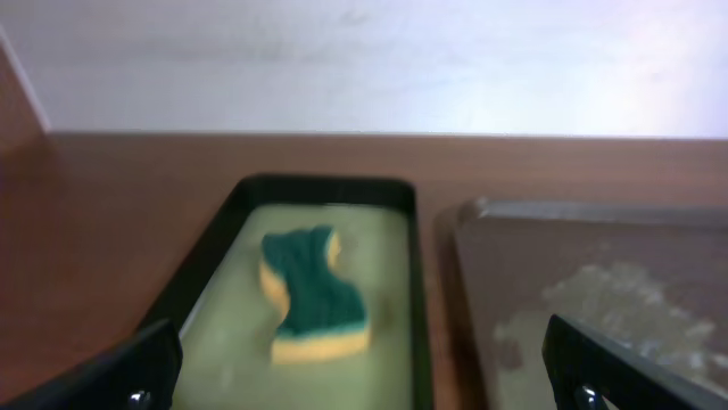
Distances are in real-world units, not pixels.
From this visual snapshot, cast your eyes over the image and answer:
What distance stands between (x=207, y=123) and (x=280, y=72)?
15.3 centimetres

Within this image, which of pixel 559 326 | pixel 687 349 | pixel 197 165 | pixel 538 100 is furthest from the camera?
pixel 538 100

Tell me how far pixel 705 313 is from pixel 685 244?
0.333 feet

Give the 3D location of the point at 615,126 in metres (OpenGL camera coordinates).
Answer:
(0.403, 0.127, -0.589)

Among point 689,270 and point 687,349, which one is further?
point 689,270

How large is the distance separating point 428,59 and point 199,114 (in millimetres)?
368

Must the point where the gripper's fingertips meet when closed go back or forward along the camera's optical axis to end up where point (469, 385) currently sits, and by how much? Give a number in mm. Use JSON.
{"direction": "forward", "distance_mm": 152}

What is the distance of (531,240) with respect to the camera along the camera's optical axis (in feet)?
1.228

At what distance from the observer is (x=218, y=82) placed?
1.843 feet

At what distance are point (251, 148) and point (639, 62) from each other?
0.586 meters

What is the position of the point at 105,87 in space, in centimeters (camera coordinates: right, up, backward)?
(-40.6, 18.6, -57.0)

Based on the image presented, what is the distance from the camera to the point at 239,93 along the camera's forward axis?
571mm

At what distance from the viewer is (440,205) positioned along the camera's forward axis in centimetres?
43.2

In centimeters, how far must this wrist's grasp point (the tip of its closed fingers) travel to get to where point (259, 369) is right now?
18.7

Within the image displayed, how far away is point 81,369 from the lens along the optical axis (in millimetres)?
66

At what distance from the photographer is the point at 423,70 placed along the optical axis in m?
0.545

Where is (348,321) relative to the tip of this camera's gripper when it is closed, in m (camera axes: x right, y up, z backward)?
(-0.010, -0.043, -0.152)

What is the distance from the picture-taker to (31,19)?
520mm

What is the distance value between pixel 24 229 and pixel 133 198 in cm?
10.5

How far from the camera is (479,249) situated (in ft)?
1.186

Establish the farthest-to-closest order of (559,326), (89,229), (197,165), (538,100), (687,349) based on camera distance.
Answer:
(538,100) → (197,165) → (89,229) → (687,349) → (559,326)

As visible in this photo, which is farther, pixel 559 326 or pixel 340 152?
pixel 340 152

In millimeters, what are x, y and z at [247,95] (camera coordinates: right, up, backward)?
(-183, 172, -572)

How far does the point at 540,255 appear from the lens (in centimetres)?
35.6

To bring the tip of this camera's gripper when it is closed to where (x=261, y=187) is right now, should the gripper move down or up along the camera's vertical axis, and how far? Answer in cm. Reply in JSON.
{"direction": "up", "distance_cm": 5.5}

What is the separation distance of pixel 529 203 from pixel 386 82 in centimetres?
27.8

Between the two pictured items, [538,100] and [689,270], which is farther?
[538,100]
